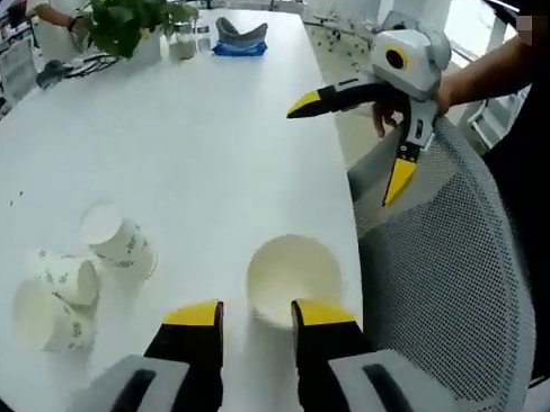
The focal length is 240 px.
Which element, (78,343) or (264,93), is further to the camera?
(264,93)

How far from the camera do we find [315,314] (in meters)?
0.10

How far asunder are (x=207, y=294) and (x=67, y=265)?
6.39 inches

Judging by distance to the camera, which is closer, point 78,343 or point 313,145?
point 78,343

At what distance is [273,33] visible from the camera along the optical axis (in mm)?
897

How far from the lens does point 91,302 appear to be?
0.643 ft

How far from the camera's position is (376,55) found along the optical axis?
0.21 meters

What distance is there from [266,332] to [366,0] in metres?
5.59

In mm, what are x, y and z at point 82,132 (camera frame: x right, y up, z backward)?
(-419, 156, -379)

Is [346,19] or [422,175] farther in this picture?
[346,19]

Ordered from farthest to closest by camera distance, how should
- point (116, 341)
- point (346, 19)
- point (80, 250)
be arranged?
point (346, 19), point (80, 250), point (116, 341)

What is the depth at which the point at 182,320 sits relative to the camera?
89 mm

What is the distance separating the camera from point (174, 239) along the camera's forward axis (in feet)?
0.91

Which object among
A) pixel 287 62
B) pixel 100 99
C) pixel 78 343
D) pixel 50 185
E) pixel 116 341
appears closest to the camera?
pixel 78 343

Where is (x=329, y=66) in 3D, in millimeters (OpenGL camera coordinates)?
(771, 1840, -2751)

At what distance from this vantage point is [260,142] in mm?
400

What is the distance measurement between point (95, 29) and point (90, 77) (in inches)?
8.28

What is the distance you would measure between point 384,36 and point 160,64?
2.258 feet

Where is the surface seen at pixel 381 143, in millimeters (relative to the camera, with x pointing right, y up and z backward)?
(164, 92, -330)

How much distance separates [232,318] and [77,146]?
44.5 centimetres

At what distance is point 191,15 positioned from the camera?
53.9 centimetres

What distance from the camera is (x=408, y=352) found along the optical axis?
212 mm

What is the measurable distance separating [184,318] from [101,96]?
0.67 metres
